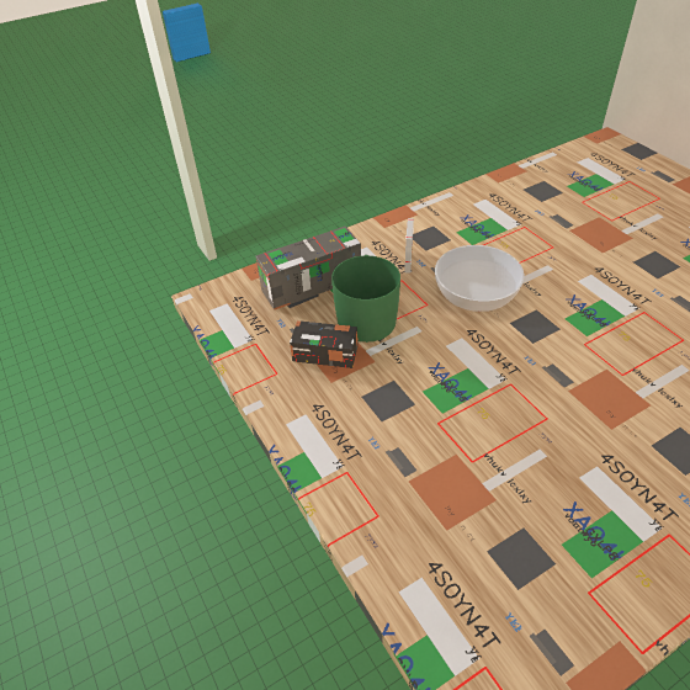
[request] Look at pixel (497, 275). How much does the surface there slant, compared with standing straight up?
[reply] ~90°
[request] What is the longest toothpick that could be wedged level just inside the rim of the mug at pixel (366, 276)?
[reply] ~0.092 metres
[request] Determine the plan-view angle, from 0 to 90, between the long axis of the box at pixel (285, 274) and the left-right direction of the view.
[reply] ~27°
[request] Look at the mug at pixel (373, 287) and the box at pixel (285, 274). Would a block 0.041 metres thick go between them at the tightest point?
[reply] No
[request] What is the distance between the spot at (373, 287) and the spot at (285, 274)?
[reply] ~0.133 metres
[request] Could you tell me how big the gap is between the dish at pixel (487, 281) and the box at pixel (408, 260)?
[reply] ~0.040 metres
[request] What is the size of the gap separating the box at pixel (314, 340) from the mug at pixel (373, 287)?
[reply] ~0.007 metres
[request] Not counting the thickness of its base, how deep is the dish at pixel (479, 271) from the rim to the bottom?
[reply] ~0.022 metres
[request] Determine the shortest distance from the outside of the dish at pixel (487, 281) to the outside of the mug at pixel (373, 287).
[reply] ~0.074 metres
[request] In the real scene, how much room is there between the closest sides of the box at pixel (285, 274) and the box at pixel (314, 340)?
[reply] ~0.076 metres
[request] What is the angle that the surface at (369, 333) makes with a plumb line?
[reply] ~5°
